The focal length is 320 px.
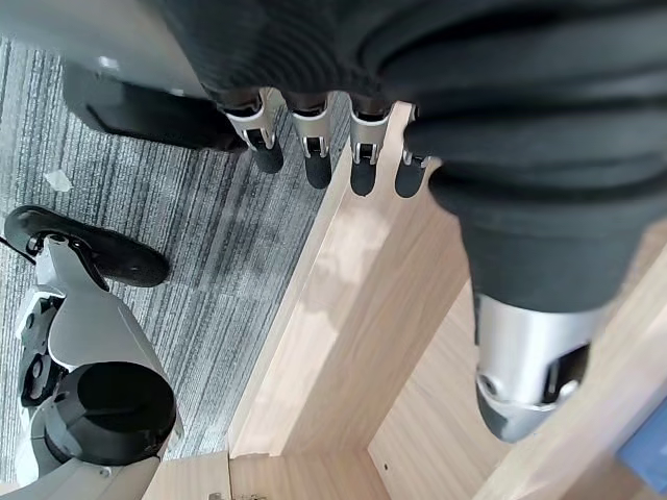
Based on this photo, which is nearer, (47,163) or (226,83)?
(226,83)

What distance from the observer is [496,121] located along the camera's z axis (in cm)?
4.9

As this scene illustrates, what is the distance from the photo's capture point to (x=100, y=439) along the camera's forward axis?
206 millimetres

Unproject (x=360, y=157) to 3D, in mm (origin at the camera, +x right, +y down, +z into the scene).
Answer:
(10, -56, 165)

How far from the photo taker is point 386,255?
0.519 meters

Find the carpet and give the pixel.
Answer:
(155,240)

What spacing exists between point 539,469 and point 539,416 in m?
0.148

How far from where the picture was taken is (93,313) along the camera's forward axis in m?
0.307

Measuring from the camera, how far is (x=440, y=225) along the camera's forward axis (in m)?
0.520

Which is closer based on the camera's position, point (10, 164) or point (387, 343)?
point (10, 164)

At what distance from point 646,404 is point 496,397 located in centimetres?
18.8

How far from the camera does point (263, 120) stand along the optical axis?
0.139m

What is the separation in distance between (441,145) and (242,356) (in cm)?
64.3

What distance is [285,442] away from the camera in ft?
2.197

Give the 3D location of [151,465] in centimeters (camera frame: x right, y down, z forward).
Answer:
(-13.4, 14.0, 23.2)

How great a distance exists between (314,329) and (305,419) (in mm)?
219

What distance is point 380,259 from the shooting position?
0.521 meters

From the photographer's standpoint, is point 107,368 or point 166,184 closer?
point 107,368
